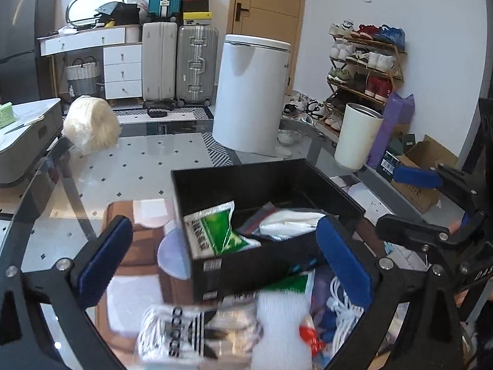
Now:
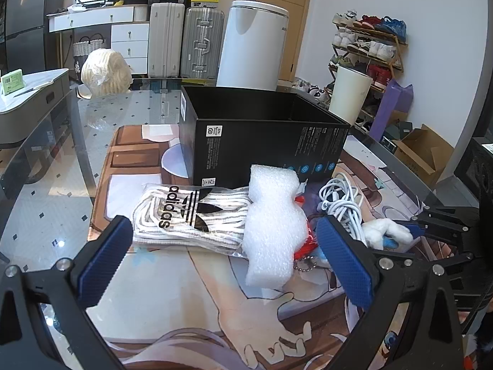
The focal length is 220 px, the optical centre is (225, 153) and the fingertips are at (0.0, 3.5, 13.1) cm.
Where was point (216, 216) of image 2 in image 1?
[223, 342]
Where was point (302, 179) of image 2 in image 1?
[310, 270]
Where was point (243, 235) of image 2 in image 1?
[251, 360]
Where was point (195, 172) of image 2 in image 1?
[196, 292]
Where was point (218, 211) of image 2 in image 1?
[224, 336]
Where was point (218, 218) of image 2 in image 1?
[225, 344]
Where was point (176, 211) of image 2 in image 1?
[183, 338]
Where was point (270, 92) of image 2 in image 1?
[272, 163]
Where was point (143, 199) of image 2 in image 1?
[148, 324]
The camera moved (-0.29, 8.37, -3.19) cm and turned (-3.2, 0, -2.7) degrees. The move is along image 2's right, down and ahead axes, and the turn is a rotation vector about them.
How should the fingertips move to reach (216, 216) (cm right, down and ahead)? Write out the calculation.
Match in image 1: (223, 342)
Lens distortion: too large to triangulate
Depth ≈ 15.1 cm
Right of the camera ≈ -0.6 cm
Down from the camera ≈ 4.5 cm
Offset = (right, down, depth) - fingertips = (-0.6, 4.5, 15.1) - (0.0, 3.5, 13.1) = (-0.6, 1.0, 2.0) cm
Between the fingers? no
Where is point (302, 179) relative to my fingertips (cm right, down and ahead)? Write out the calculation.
Match in image 1: (310, 270)
Lens distortion: too large to triangulate
Depth ≈ 23.0 cm
Right of the camera ≈ 8.5 cm
Down from the camera ≈ 2.9 cm
Offset = (right, down, depth) - fingertips = (8.5, 2.9, 23.0) - (0.0, 3.5, 13.1) = (8.5, -0.6, 9.9) cm
Between the fingers? no
